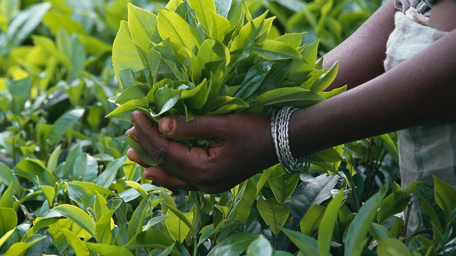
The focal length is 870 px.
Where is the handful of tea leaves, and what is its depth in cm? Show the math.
Position in the image: (211, 59)
Edges: (113, 53), (335, 69)
Size in the image = sqrt((335 - 113)^2 + (69 - 53)^2) = 223 px
Actual size: about 22.1 cm
Distance = focal length * actual size / size in the image = 870 * 22.1 / 223 = 86.2 cm
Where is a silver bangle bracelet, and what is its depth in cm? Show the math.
Position in the image: (284, 143)
Edges: (277, 112), (295, 172)
Size in the image = sqrt((295 - 277)^2 + (172 - 112)^2) = 63 px
Actual size: about 6.1 cm
Distance = focal length * actual size / size in the image = 870 * 6.1 / 63 = 84.2 cm
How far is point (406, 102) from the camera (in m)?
0.804
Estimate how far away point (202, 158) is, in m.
0.839
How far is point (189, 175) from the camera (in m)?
0.852
